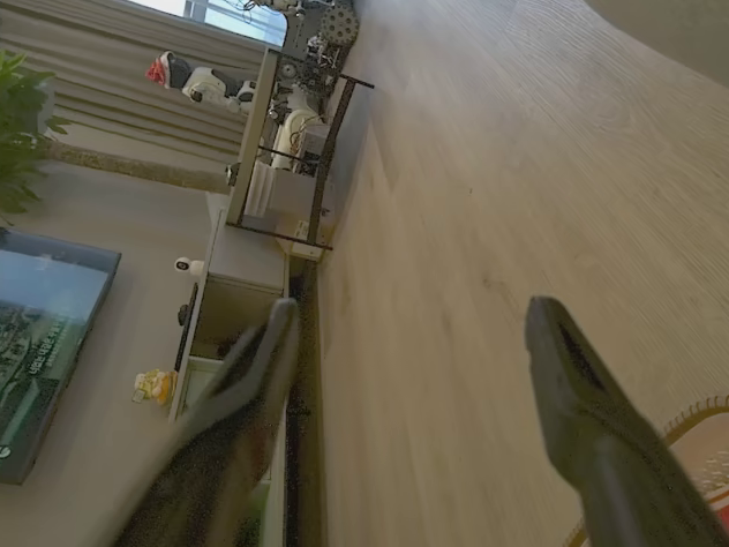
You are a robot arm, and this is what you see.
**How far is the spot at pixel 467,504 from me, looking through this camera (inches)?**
Roughly 39.6 in from the viewpoint.

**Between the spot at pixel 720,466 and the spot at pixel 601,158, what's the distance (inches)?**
Just about 19.3 in.

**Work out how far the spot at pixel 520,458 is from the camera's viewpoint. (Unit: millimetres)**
Roughly 871 mm from the viewpoint.

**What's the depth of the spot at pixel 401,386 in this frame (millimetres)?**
Looks like 1414 mm.

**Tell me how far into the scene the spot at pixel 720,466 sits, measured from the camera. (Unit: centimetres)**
It's roughly 42.1 cm from the lens.

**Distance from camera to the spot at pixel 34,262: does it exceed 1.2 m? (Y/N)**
Y

